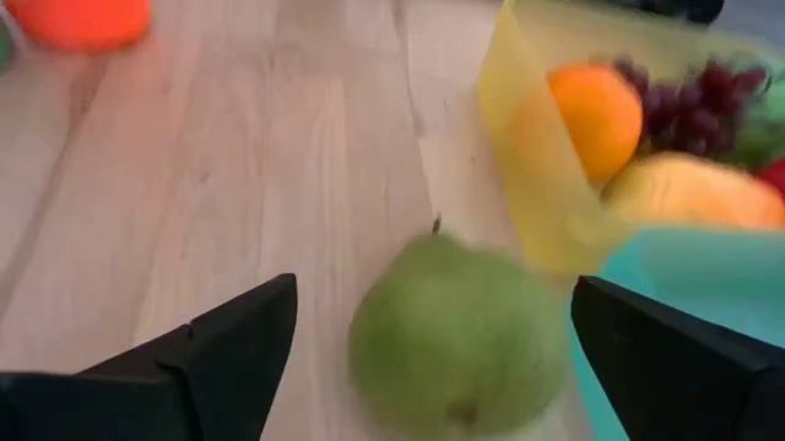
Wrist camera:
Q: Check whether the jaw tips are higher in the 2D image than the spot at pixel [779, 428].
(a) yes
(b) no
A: (a)
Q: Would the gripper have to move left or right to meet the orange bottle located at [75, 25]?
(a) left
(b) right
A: (a)
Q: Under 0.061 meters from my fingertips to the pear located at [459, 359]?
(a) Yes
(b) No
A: (a)
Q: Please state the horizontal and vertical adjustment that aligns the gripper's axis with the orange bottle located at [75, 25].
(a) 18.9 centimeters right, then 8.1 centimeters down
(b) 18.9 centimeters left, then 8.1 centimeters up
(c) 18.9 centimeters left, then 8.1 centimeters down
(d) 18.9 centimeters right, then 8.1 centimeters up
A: (b)
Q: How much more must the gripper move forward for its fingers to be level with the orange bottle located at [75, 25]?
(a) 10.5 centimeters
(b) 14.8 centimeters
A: (b)
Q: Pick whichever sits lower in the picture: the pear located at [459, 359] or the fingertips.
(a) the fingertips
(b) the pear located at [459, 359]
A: (b)
